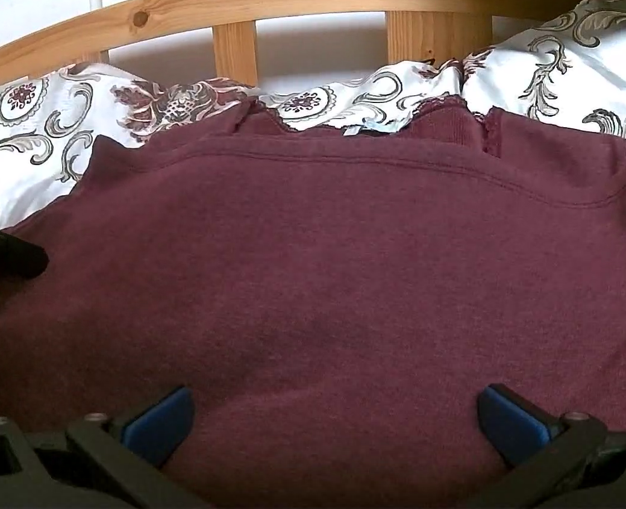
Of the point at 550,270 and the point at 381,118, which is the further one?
the point at 381,118

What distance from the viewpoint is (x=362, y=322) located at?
16.5 centimetres

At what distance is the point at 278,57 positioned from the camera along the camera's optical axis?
1.530 feet

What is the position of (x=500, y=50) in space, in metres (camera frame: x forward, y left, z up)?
(0.349, -0.167, 0.188)

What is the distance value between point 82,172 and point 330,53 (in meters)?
0.29

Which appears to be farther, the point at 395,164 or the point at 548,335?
the point at 395,164

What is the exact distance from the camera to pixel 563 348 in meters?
0.14

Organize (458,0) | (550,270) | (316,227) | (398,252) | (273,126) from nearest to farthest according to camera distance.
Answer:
(550,270) → (398,252) → (316,227) → (273,126) → (458,0)

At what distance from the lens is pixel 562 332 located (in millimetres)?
143

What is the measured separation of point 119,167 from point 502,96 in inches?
11.46

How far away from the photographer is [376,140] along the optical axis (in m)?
0.26

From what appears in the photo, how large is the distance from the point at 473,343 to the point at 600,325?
0.166 ft

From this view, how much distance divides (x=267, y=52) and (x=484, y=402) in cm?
44.8

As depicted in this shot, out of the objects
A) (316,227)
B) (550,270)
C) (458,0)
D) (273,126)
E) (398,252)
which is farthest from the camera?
(458,0)

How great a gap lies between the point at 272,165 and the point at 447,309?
5.66 inches

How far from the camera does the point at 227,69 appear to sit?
17.96 inches

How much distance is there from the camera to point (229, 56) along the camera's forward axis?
1.476 feet

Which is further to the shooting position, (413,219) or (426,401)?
(413,219)

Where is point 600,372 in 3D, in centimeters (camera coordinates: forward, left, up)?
(12.5, -9.7, -3.9)

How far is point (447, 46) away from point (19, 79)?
496 mm

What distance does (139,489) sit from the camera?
0.06 meters

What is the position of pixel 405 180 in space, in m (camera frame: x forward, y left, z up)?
(0.222, -0.046, 0.038)

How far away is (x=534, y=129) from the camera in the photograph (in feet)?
0.78
